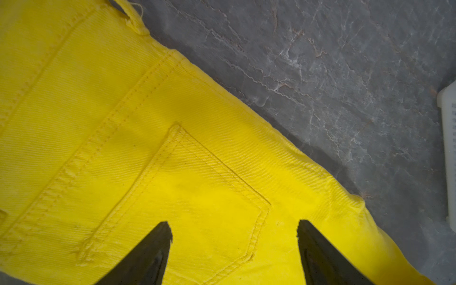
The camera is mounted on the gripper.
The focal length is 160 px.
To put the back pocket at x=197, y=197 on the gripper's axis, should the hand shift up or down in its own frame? down
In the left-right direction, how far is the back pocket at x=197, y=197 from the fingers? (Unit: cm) left: 2.9 cm
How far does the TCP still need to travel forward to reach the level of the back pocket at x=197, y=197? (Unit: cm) 4.6 cm
